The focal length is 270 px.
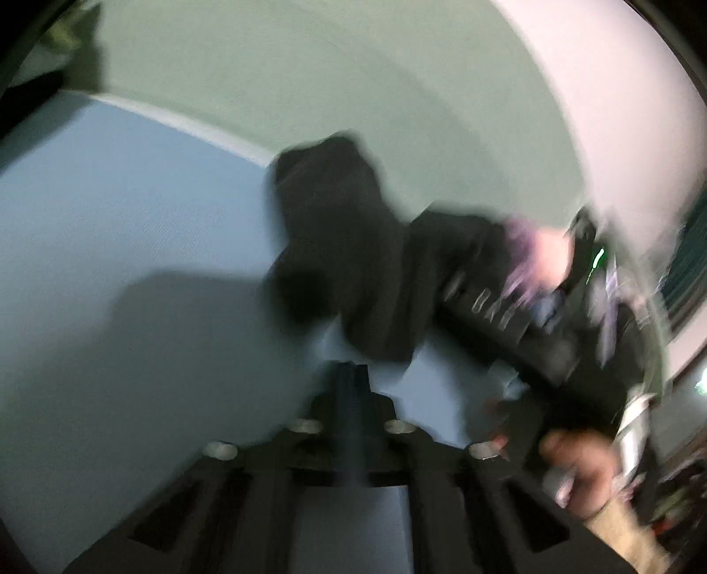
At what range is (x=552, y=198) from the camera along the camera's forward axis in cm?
41.7

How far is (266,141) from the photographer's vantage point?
242 mm

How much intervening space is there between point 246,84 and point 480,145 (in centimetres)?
31.0

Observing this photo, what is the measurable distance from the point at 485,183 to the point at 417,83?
0.641ft

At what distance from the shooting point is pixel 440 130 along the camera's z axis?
0.283 metres

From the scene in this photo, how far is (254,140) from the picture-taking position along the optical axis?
9.32 inches

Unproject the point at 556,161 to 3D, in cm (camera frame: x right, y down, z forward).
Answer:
(38.6, -25.5, 35.3)

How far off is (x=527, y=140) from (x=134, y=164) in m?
0.492

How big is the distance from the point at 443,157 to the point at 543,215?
305 millimetres

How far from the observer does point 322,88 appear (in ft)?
0.712

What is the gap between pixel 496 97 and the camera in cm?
25.5

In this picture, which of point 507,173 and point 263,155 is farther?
point 507,173

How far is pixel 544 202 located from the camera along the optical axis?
0.420 meters

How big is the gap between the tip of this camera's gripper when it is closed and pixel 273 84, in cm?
26.5

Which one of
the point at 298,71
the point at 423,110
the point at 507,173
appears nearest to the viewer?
the point at 298,71

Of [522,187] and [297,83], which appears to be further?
[522,187]

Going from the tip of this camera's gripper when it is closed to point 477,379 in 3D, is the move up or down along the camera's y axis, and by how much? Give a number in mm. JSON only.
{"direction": "down", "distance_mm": 33}

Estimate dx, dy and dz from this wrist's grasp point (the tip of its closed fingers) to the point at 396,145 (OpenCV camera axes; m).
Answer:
(0.055, -0.216, 0.157)

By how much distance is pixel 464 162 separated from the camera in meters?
0.325

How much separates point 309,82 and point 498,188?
1.075 feet

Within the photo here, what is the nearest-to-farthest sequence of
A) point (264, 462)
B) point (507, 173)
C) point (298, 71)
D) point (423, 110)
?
point (264, 462) → point (298, 71) → point (423, 110) → point (507, 173)

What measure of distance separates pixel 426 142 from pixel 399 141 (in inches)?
1.51

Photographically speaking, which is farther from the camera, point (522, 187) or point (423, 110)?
point (522, 187)

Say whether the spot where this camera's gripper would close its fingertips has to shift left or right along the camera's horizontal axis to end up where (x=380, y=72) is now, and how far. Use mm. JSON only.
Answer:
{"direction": "right", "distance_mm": 32}

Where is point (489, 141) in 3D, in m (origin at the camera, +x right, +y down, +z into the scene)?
(0.200, -0.223, 0.307)

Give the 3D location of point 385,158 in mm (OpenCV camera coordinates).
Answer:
(42, -167, 297)

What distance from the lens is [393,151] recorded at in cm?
29.2
